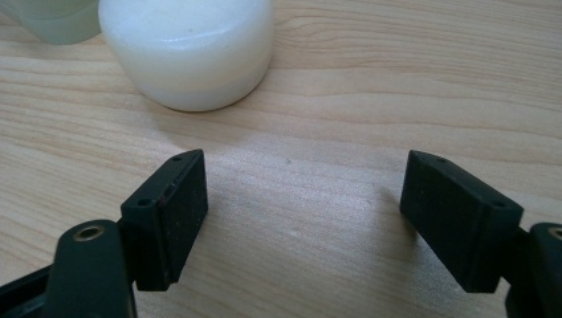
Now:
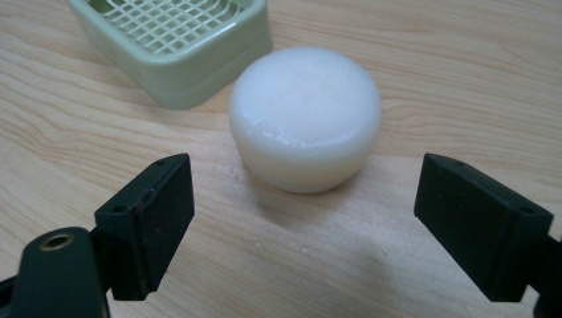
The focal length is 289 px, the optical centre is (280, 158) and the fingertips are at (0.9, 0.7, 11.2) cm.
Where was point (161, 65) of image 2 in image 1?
out of view
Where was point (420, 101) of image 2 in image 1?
[331, 17]
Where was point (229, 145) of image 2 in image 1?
[121, 73]
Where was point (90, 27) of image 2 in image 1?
out of view
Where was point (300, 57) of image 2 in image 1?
out of view
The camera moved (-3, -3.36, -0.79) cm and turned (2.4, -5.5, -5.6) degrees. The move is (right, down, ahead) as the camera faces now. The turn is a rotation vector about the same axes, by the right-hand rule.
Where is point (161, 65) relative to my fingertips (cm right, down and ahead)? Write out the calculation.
Match in image 1: out of view, so can't triangulate
Estimated depth ≈ 14.2 cm
Right of the camera = (x - centre x) · depth / focal length = (161 - 280) · 14.2 / 289 = -5.8 cm
Down from the camera = (y - centre y) · depth / focal length = (65 - 158) · 14.2 / 289 = -4.6 cm
From the fingertips = (right, down, depth) - fingertips = (-5.8, -4.6, 14.2) - (0.9, 0.7, 11.2) = (-6.7, -5.3, 3.0) cm
Between the fingers? no
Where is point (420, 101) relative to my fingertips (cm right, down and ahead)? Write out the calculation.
Match in image 1: (331, 17)
Lens distortion: small
With the camera's turn undone = (331, 17) rotated by (-2.4, 5.5, 5.6) degrees = (372, 36)
Parallax in y = 36 - 101 = -65 px
Pixels from centre = 36 - 158 = -122 px
Depth = (focal length · move down - pixels from centre · move ahead) / parallax = (289 · (-3.36) - (-122) · (-0.79)) / (-65) = (-971.04 - 96.38) / (-65) = -1067.42 / (-65) = 16.4 cm
Right of the camera = (x - centre x) · depth / focal length = (420 - 280) · 16.4 / 289 = 7.9 cm
Down from the camera = (y - centre y) · depth / focal length = (101 - 158) · 16.4 / 289 = -3.2 cm
From the fingertips = (right, down, depth) - fingertips = (7.9, -3.2, 16.4) - (0.9, 0.7, 11.2) = (7.0, -3.9, 5.2) cm
Between the fingers? no
